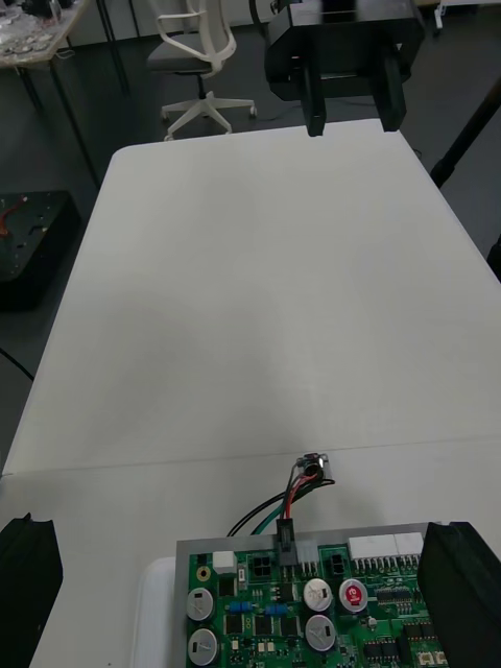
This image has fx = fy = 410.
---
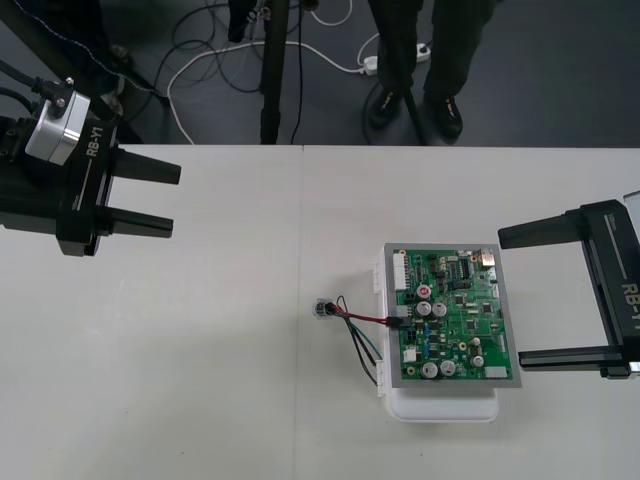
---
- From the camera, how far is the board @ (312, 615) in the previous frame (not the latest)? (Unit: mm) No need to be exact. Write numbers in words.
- two hundred fifty-nine millimetres
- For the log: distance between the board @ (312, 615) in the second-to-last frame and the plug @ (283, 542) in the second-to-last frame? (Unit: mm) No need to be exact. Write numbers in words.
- forty-six millimetres
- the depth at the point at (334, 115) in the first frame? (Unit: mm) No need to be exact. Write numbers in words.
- two thousand eight hundred thirty-eight millimetres
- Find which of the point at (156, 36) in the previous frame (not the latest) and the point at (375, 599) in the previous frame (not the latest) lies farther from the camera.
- the point at (156, 36) in the previous frame (not the latest)
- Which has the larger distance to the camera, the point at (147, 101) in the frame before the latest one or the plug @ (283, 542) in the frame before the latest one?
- the point at (147, 101) in the frame before the latest one
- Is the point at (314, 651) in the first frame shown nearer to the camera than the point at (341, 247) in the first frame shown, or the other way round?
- the point at (314, 651) in the first frame shown
